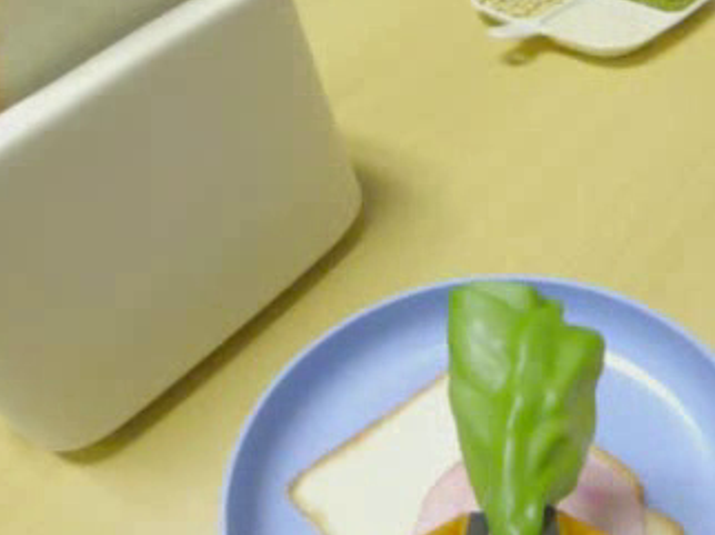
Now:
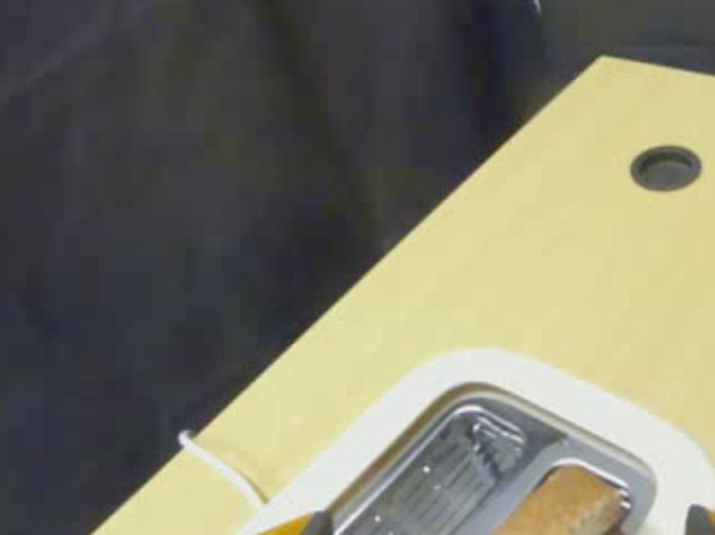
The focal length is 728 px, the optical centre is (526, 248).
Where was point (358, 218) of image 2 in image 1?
hidden
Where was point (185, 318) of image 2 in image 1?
hidden
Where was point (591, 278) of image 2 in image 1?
[357, 27]
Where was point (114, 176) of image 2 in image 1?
out of view
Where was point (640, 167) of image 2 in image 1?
out of view
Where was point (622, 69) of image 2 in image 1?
out of view
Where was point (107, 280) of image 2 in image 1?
out of view
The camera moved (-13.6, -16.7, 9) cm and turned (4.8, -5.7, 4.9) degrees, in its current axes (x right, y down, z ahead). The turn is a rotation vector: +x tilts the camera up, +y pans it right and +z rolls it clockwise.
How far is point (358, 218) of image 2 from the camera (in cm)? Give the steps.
Same point in image 1: hidden, so can't triangulate
Depth ≈ 73.3 cm
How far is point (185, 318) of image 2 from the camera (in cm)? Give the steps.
Same point in image 1: hidden, so can't triangulate
Depth ≈ 63.6 cm
